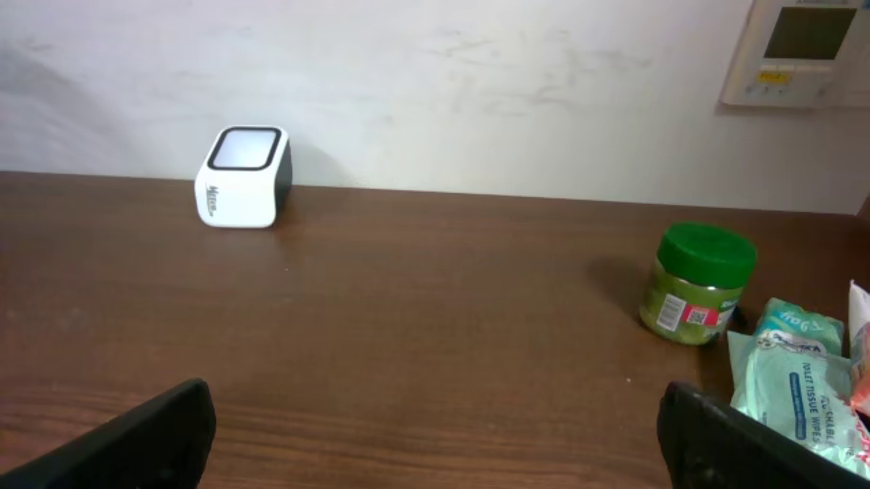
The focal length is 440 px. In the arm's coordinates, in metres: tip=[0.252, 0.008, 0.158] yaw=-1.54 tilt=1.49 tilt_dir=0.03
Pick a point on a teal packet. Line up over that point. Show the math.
Teal packet: at (793, 326)
Where the gripper would land: below the image
Gap right in the image ≈ 0.292 m
Gap up in the image ≈ 0.207 m
Image right, in the arm's axes = (cos(yaw), sin(yaw)) = (cos(-1.54), sin(-1.54)) = (0.031, -1.000)
Image up, in the arm's axes = (-sin(yaw), cos(yaw)) = (1.000, 0.031)
Move = gap right × image right + gap up × image up = 0.292 × (0.031, -1.000) + 0.207 × (1.000, 0.031) = (0.216, -0.286) m
Goal = tip + move = (0.252, 0.008) + (0.216, -0.286) = (0.468, -0.278) m
Distance to move = √(0.216² + (-0.286)²) = 0.358 m
Already lined up (within 0.02 m)? 0.358 ≥ 0.02, so no
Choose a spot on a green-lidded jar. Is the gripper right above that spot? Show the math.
Green-lidded jar: at (708, 257)
Where the gripper would land: below the image
Gap right in the image ≈ 0.212 m
Gap up in the image ≈ 0.221 m
Image right, in the arm's axes = (cos(yaw), sin(yaw)) = (cos(-1.54), sin(-1.54)) = (0.031, -1.000)
Image up, in the arm's axes = (-sin(yaw), cos(yaw)) = (1.000, 0.031)
Move = gap right × image right + gap up × image up = 0.212 × (0.031, -1.000) + 0.221 × (1.000, 0.031) = (0.228, -0.205) m
Goal = tip + move = (0.252, 0.008) + (0.228, -0.205) = (0.480, -0.197) m
Distance to move = √(0.228² + (-0.205)²) = 0.307 m
Lined up (within 0.02 m)? 0.307 ≥ 0.02, so no
